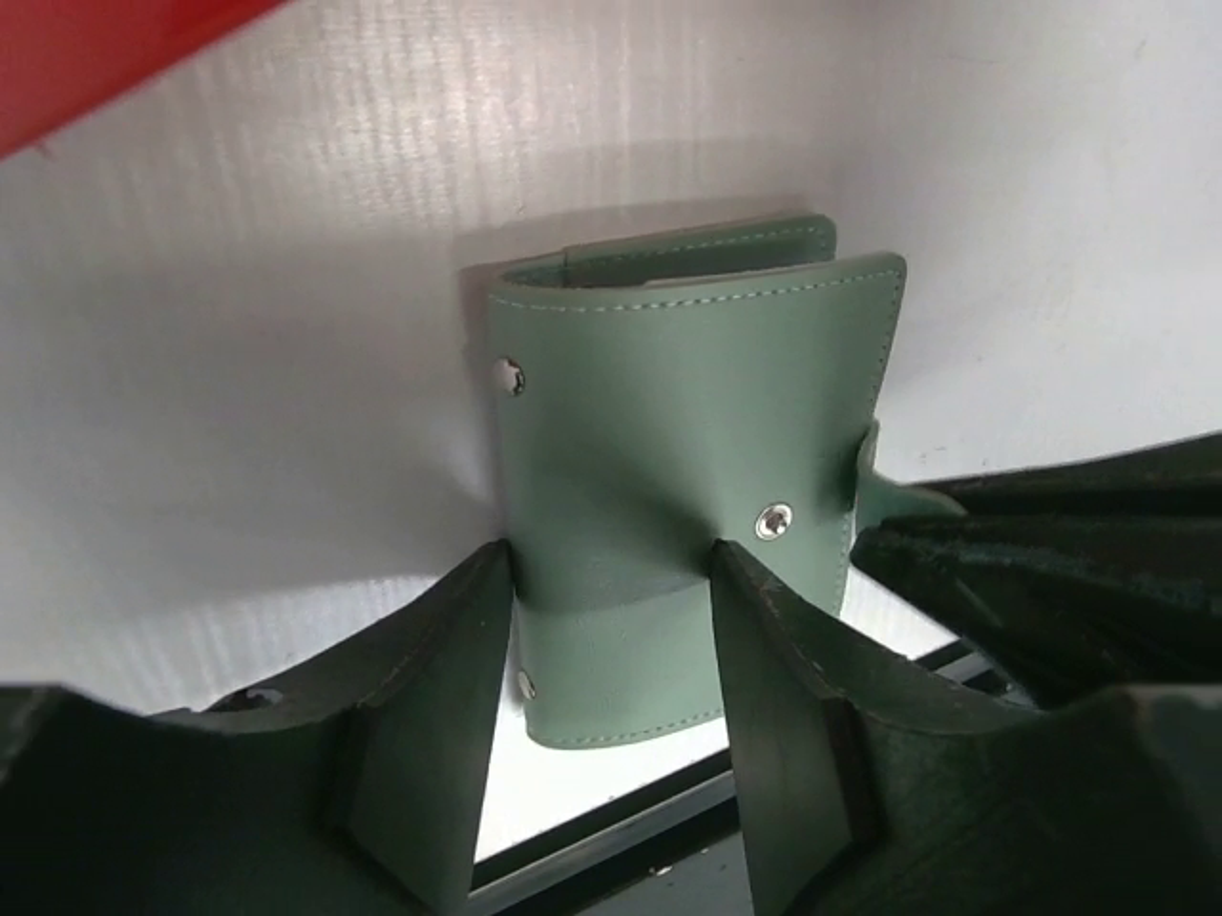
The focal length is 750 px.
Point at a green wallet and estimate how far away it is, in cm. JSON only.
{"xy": [690, 373], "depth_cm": 13.5}
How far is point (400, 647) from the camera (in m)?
0.090
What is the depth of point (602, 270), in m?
0.136
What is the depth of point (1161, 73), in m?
0.181
